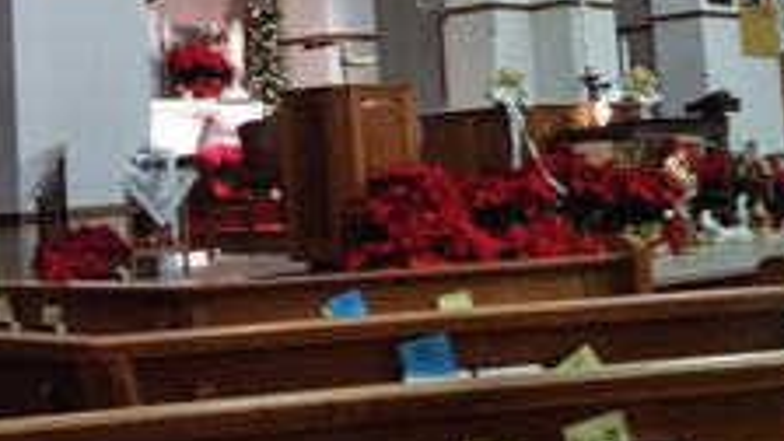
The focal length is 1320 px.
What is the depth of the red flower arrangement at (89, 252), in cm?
503.5
